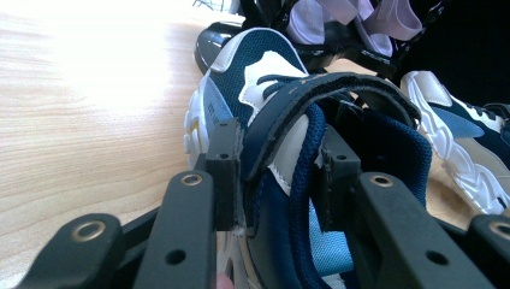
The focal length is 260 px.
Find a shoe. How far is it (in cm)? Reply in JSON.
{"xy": [461, 129], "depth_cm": 33.2}
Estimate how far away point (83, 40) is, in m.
0.296
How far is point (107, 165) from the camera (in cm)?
20.5
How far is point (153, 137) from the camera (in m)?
0.242
